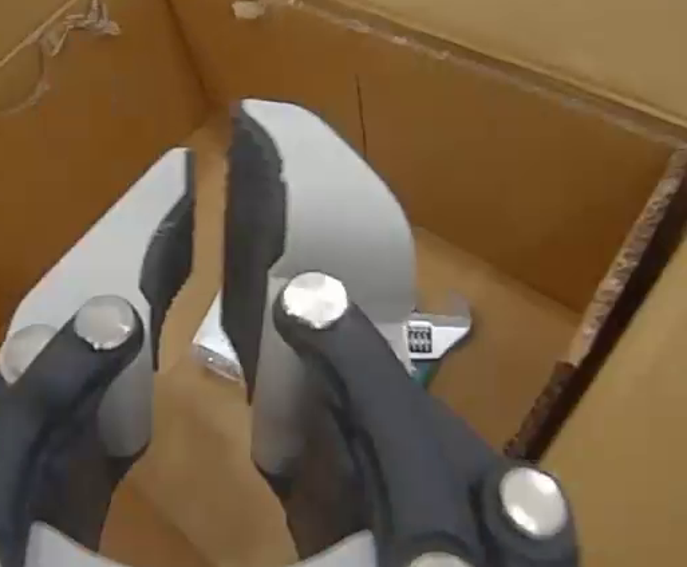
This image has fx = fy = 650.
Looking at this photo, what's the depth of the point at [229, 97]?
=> It's 42.7 centimetres away.
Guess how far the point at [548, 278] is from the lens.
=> 36.5 centimetres, roughly.
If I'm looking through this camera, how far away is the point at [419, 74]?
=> Roughly 28.8 centimetres from the viewpoint.
